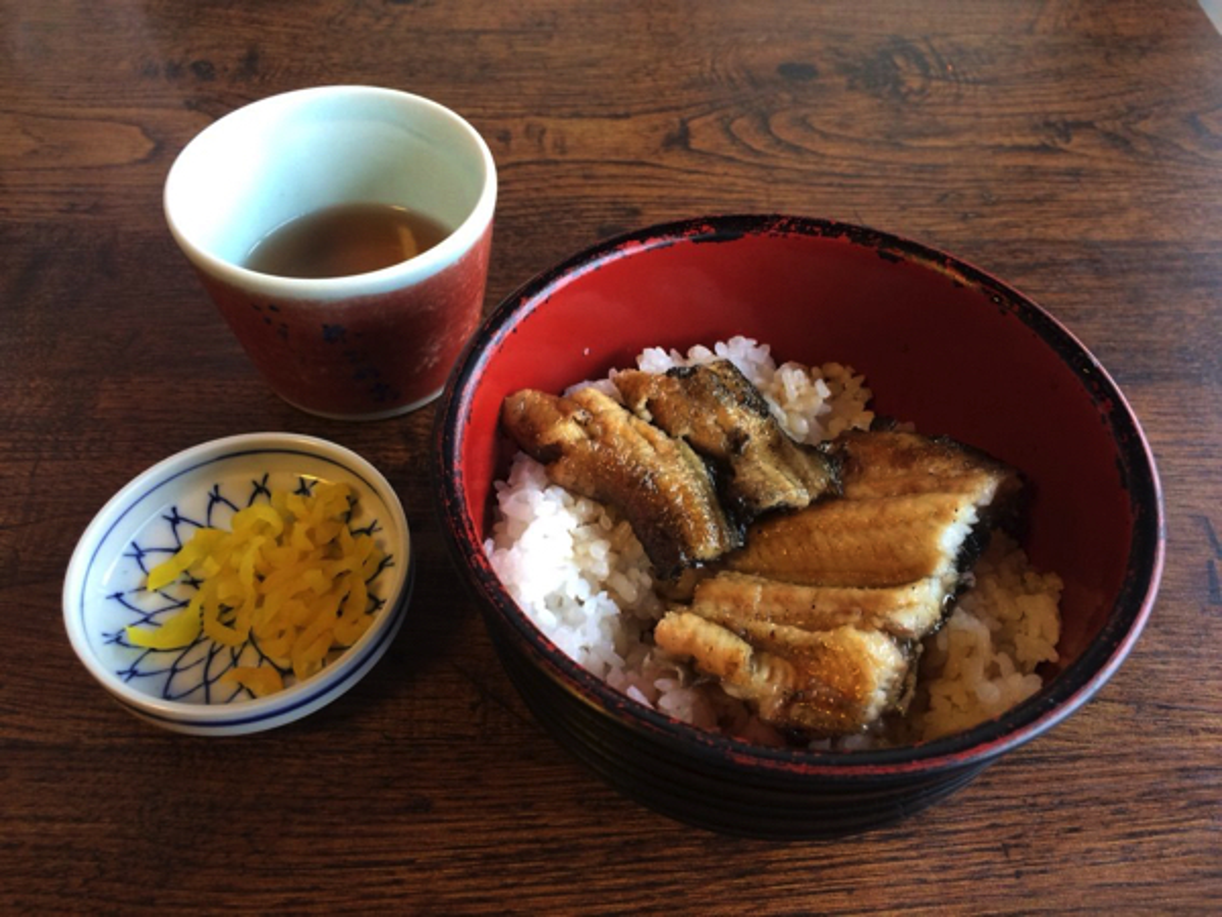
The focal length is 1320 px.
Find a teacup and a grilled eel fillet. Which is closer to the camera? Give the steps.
Teacup: at (312, 176), depth: about 36.7 cm
Grilled eel fillet: at (842, 583), depth: about 30.2 cm
Depths: 30.2 < 36.7
Closer to the camera: grilled eel fillet
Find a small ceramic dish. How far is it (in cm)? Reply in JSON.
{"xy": [165, 530], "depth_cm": 32.6}
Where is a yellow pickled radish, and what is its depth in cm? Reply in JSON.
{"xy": [273, 585], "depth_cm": 31.0}
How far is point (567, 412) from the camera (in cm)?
32.0
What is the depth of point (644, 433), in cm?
32.0
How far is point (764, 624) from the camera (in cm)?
28.8
